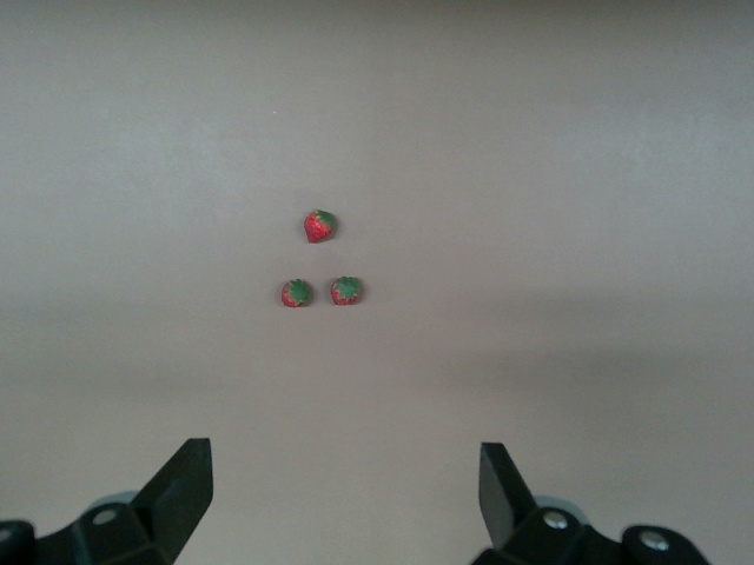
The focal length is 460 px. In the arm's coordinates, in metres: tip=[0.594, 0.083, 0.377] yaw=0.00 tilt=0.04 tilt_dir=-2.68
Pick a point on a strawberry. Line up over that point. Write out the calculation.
Strawberry: pixel (321, 224)
Where the gripper would land: (379, 291)
Offset right in the image ≈ -0.061 m
Offset up in the image ≈ 0.081 m
Image right, in the arm's axes = (cos(yaw), sin(yaw)) = (cos(0.00), sin(0.00)) = (1.000, 0.000)
Image up, in the arm's axes = (-sin(yaw), cos(yaw)) = (0.000, 1.000)
Move = offset right * image right + offset up * image up = -0.061 * (1.000, 0.000) + 0.081 * (0.000, 1.000) = (-0.061, 0.081) m
Target = tip + move = (0.594, 0.083) + (-0.061, 0.081) = (0.533, 0.164) m
Distance to move = sqrt((-0.061)^2 + 0.081^2) = 0.101 m
Lined up before the move (within 0.02 m)? 0.101 >= 0.02, so no
